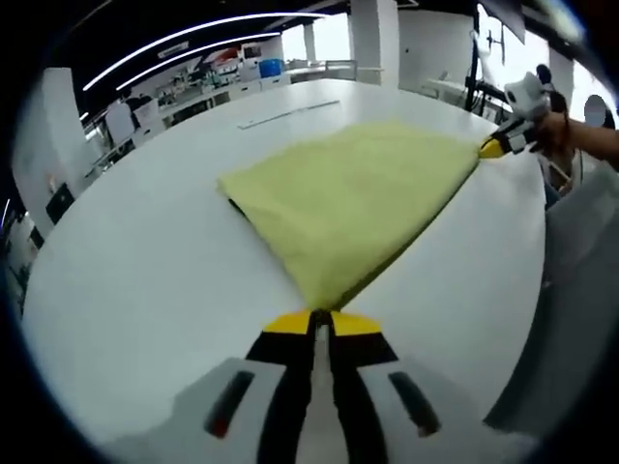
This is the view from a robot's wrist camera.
The yellow garment at (354, 203) and pixel (405, 275) are 0.087 meters apart.
Subtracting the depth of pixel (220, 346) from that of pixel (182, 265) gives 0.050 meters.
Seen from the camera, the yellow garment at (354, 203) lies at a depth of 0.199 meters.
Measured from the camera, pixel (290, 171) is 0.244 meters away.
For pixel (233, 352) versus pixel (358, 167), closer to the camera is pixel (233, 352).
The scene depth at pixel (405, 275) is 0.145 meters.
In this image, the depth of pixel (261, 169) is roughly 0.257 meters.
